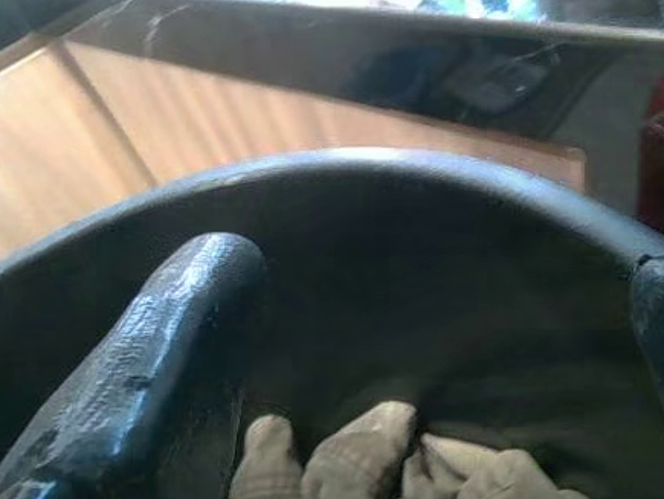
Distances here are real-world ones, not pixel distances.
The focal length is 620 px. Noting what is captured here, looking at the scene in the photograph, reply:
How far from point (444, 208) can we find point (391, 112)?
1.245 ft

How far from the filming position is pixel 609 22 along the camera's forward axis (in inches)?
12.59

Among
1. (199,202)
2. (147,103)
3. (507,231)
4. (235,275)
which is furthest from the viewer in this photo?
(147,103)

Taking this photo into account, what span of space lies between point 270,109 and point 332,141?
0.340 feet

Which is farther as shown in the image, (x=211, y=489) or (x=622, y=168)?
(x=622, y=168)

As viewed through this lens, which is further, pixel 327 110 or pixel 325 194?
pixel 327 110

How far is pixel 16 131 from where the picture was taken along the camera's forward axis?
3.471 ft

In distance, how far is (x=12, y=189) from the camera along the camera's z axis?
108.3 cm

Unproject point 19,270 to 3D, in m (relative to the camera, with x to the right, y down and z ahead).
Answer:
(-0.110, 0.007, 0.228)

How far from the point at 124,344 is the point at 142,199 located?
16.4 cm

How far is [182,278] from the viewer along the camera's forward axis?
8.2cm

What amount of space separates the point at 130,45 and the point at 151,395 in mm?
910

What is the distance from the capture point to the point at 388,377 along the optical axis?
0.864 ft

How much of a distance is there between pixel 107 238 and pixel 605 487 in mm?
195

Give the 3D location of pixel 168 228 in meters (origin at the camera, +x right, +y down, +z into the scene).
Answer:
(-0.057, -0.008, 0.224)

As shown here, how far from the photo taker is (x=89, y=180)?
1.15m

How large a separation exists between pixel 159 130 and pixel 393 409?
0.84 metres

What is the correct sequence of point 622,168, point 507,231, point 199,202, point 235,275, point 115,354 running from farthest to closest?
point 622,168, point 199,202, point 507,231, point 235,275, point 115,354

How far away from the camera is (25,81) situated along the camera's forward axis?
1.04m

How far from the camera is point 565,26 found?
0.34 meters

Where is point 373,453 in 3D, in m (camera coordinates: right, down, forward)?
(0.018, 0.087, 0.264)

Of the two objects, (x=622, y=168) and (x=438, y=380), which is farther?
(x=622, y=168)

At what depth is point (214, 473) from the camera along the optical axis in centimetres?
8.0
